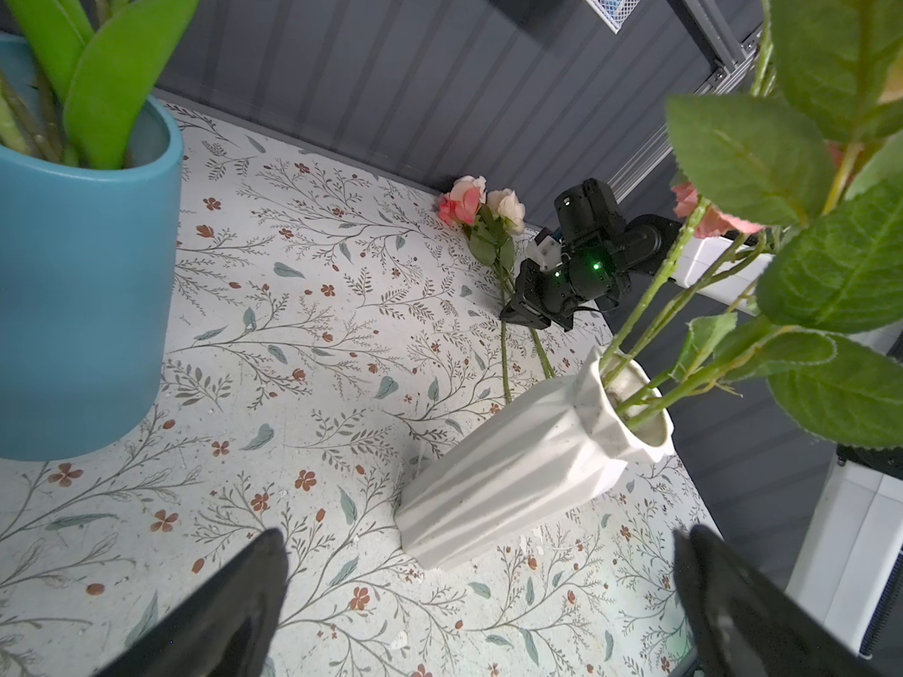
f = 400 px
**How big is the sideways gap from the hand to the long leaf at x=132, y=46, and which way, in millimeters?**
124 mm left

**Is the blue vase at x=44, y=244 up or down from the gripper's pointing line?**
up

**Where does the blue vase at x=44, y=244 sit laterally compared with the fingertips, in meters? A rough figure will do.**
0.16 m left

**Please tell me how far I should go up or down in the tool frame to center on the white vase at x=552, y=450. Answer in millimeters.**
87 mm down

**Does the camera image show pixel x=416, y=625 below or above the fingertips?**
below

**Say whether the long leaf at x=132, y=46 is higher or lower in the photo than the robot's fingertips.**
higher

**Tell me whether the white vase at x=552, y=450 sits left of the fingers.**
nope

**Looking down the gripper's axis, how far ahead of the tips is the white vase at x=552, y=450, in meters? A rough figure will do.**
~0.12 m

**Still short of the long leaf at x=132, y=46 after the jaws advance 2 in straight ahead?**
yep

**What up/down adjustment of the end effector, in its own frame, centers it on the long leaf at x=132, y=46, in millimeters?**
106 mm up

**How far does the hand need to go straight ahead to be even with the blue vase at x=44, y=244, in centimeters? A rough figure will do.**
~9 cm

